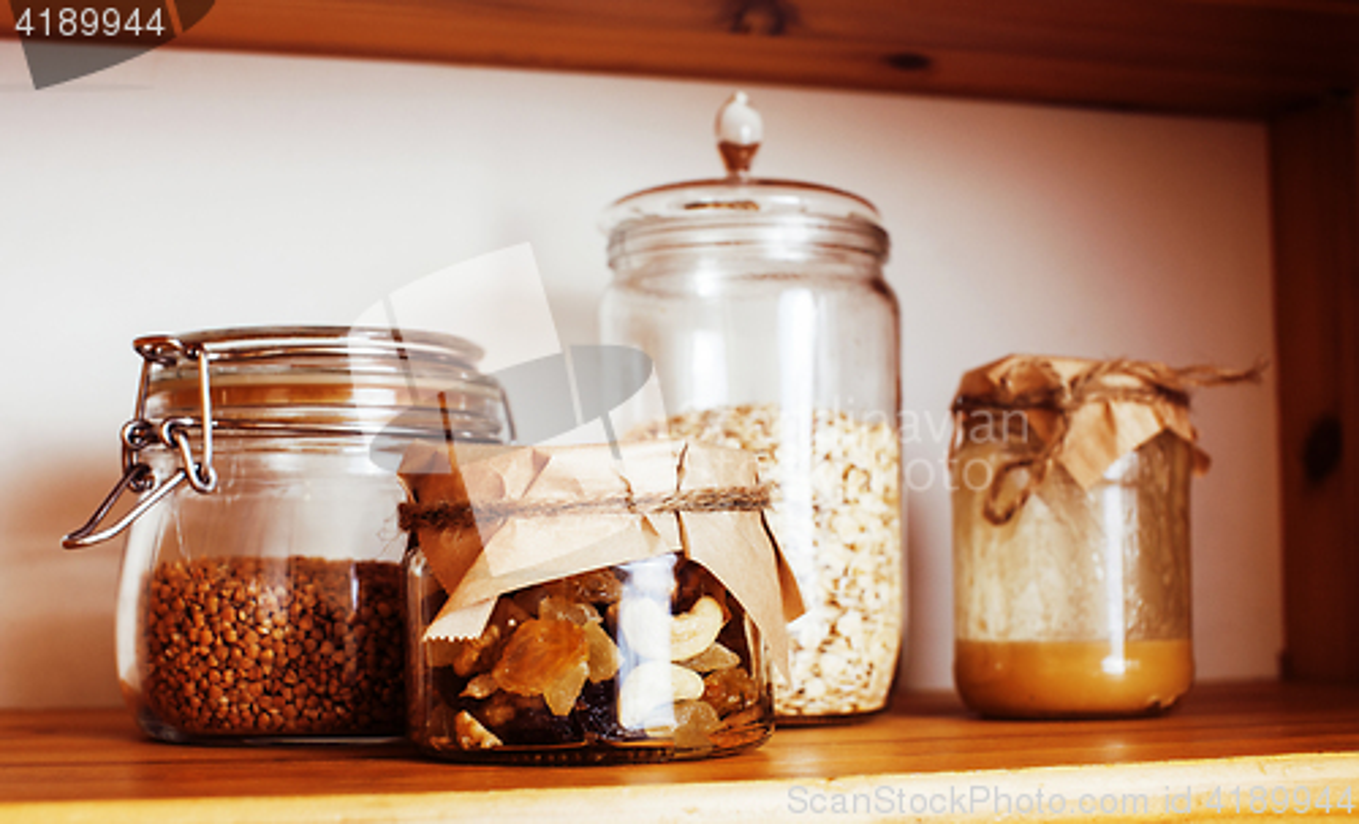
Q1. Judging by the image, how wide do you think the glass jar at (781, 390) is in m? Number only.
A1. 0.095

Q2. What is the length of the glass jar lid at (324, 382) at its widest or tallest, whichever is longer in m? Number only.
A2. 0.113

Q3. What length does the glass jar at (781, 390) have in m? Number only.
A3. 0.214

